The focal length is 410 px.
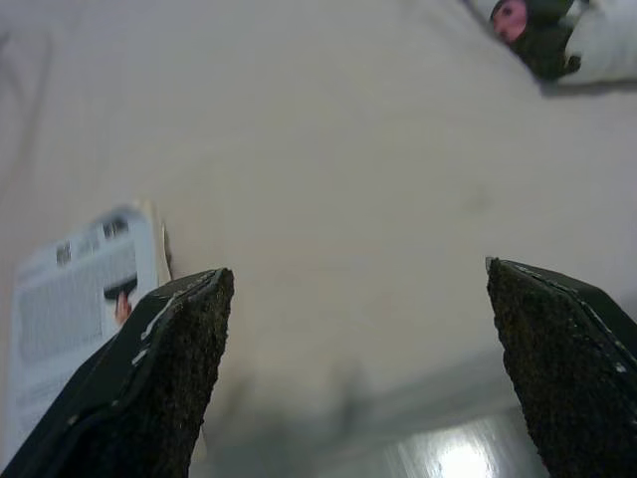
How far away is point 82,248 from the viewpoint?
31.9 cm

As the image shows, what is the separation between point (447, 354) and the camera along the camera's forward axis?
293 mm

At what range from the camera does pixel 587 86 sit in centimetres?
36.5

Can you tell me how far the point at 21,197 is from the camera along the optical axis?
37.9 cm

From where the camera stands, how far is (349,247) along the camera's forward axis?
32.5 cm

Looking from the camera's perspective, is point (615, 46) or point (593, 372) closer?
point (593, 372)

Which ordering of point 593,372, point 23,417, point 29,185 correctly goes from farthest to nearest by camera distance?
point 29,185 > point 23,417 > point 593,372

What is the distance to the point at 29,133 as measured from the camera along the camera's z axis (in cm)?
41.7

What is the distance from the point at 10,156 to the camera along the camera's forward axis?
0.405 metres

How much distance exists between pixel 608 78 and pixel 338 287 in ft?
0.975

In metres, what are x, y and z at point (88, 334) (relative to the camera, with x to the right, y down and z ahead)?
(-0.168, 0.069, 0.289)

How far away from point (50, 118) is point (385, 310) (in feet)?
1.317

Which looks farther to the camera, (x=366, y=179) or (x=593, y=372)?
(x=366, y=179)

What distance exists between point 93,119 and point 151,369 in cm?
43.7

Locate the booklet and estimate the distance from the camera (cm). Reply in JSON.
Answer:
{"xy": [74, 309], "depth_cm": 30.1}

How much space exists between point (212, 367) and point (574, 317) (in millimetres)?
75

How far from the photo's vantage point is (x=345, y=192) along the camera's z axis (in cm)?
34.7

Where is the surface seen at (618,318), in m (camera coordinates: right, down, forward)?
(0.049, 0.013, 0.066)
